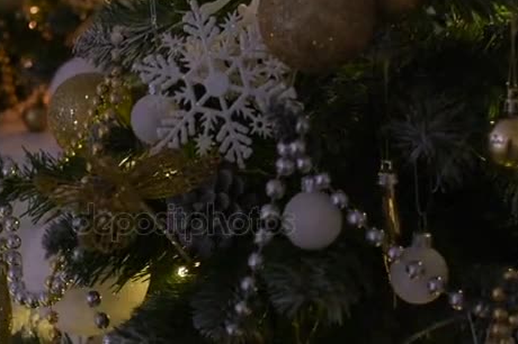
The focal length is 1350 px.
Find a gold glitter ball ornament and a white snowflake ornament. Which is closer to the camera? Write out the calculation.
Gold glitter ball ornament: pixel (73, 109), depth ≈ 127.8 cm
White snowflake ornament: pixel (215, 84), depth ≈ 113.4 cm
Compare the depths: 113.4 < 127.8
Answer: white snowflake ornament
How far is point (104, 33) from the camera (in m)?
1.278
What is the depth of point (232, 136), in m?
1.125
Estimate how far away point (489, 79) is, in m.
1.106
